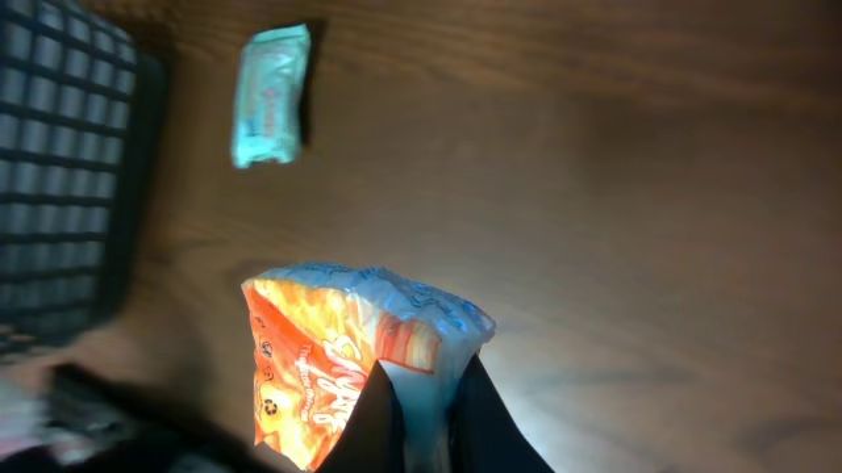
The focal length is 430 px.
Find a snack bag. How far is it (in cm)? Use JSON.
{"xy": [340, 317], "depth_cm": 9.7}
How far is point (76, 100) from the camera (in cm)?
38.6
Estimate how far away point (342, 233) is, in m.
0.386
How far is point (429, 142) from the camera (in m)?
0.357
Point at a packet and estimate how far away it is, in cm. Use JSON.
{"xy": [272, 66], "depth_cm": 37.6}
